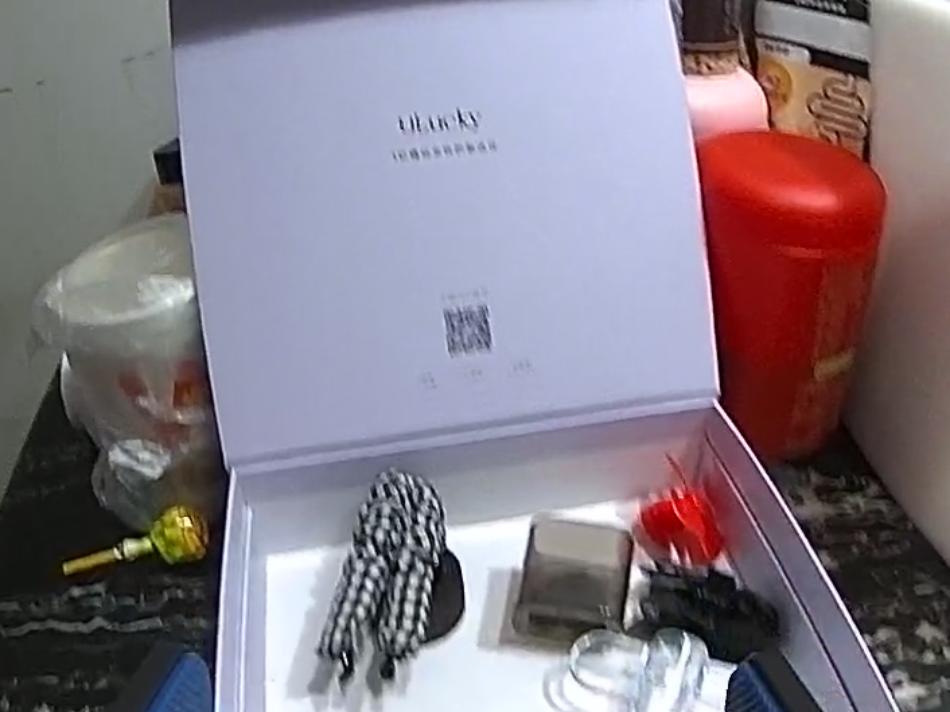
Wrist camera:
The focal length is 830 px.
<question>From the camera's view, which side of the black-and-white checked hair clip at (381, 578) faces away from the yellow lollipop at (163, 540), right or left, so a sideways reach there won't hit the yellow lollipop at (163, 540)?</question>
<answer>right</answer>
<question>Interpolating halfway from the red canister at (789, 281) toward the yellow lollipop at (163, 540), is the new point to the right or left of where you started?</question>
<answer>left</answer>
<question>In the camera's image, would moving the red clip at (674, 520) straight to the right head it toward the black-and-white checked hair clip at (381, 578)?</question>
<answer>no</answer>
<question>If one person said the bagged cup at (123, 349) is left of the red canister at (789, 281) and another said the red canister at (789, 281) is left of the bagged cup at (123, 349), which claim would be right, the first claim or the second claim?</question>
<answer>the first claim</answer>
